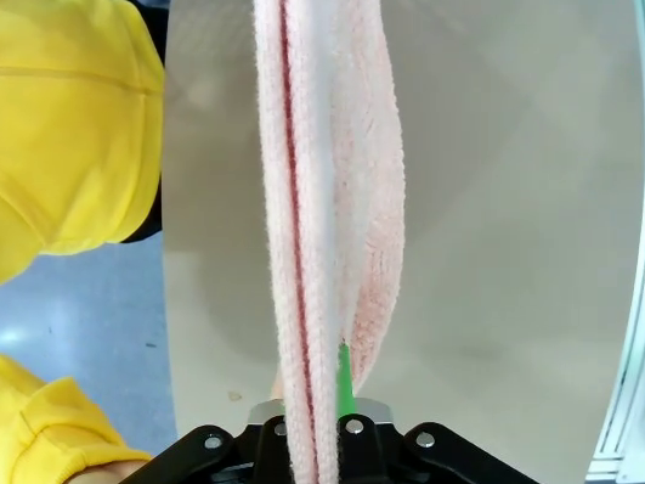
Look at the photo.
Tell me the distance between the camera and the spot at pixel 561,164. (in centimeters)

around 43.3 centimetres

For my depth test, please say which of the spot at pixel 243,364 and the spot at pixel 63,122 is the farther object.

the spot at pixel 243,364

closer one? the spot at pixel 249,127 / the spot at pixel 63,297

the spot at pixel 249,127

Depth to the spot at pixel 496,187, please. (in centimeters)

around 45.5 centimetres

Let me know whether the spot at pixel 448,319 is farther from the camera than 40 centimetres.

yes

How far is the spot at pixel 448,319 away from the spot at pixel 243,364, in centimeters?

around 26.8 centimetres

